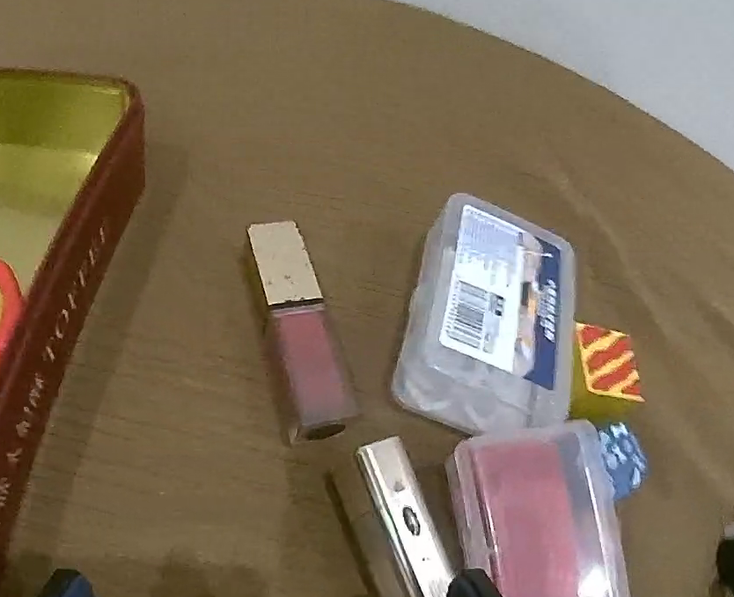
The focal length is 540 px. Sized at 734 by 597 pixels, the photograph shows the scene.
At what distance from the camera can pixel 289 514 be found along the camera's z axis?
0.600 ft

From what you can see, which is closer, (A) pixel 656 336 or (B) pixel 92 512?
(B) pixel 92 512

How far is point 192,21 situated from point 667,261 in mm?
361

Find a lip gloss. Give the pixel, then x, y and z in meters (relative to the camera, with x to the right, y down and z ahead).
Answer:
(305, 345), at (-0.022, 0.017, 0.198)

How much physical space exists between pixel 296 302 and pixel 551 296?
0.111 m

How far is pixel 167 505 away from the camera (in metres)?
0.173

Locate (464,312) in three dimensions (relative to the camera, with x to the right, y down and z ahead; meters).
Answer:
(0.038, 0.004, 0.213)

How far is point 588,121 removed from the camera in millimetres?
403

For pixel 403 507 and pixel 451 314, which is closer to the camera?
pixel 403 507

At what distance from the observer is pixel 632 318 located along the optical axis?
0.957 feet

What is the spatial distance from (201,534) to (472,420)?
0.351ft

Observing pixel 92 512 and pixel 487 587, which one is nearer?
pixel 487 587

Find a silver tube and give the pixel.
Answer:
(407, 530)

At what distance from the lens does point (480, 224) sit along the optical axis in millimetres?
240

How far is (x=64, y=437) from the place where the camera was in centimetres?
17.5

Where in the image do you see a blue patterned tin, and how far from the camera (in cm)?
(627, 455), 21.3 cm

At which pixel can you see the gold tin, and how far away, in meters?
[99, 231], 0.182 meters

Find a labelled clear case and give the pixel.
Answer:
(495, 319)

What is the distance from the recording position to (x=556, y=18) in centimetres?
41.4

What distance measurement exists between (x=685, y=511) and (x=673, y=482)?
1.7 cm

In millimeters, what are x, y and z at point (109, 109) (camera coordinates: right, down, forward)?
(-111, -93, 220)

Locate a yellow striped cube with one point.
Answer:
(609, 363)

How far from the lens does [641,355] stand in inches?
10.98
